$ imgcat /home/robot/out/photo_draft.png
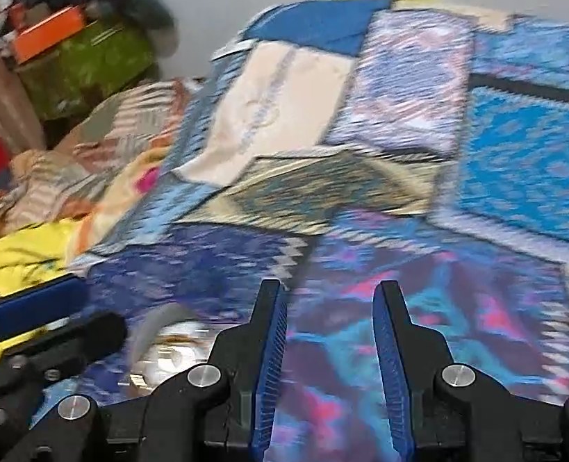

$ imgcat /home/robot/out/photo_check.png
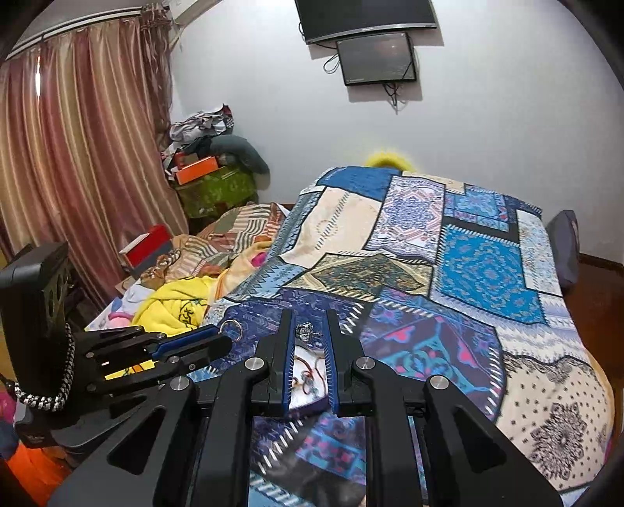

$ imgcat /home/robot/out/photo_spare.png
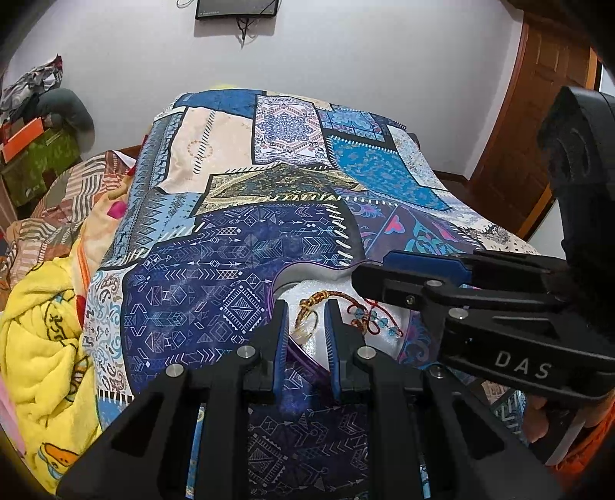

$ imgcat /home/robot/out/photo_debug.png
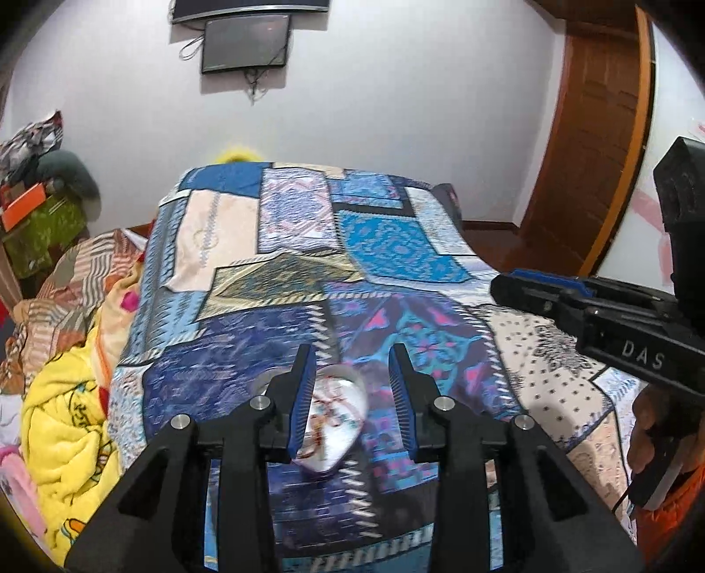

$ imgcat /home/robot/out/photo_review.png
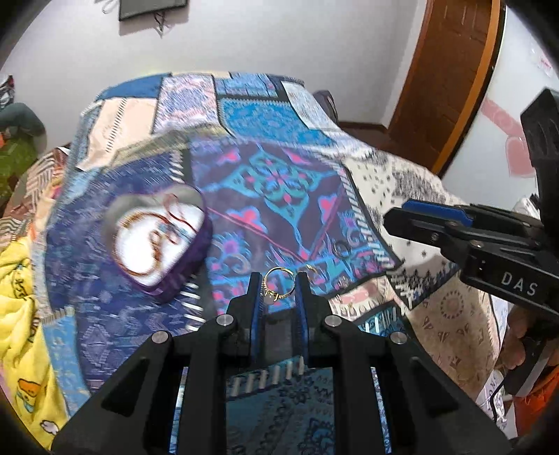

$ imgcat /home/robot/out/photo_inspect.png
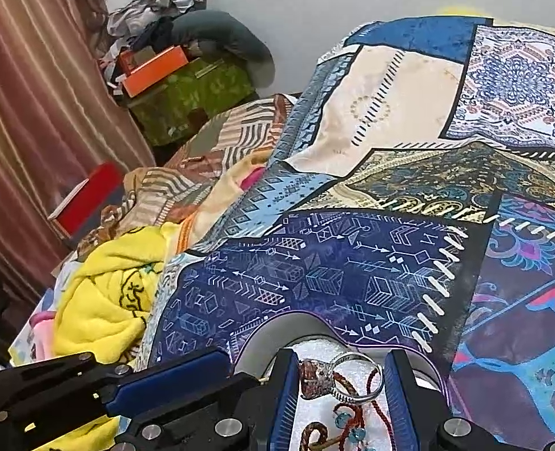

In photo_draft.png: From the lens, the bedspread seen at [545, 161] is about 44 centimetres away.
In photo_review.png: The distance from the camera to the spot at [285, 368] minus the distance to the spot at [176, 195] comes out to -5 centimetres.
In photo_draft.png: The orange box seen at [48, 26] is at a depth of 124 centimetres.
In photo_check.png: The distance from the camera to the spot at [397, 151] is 121 centimetres.
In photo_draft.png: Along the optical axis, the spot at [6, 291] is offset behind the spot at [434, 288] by 21 centimetres.
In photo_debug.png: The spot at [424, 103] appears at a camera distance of 123 centimetres.
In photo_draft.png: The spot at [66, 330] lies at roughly 14 centimetres from the camera.
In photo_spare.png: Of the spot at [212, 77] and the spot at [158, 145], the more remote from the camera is the spot at [212, 77].
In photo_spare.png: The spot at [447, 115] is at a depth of 137 centimetres.
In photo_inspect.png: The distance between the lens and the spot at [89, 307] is 42 centimetres.
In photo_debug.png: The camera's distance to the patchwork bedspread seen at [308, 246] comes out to 52 centimetres.
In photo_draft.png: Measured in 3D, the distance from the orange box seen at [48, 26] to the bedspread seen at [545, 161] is 155 centimetres.
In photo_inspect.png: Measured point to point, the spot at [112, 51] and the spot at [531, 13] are 191 centimetres apart.
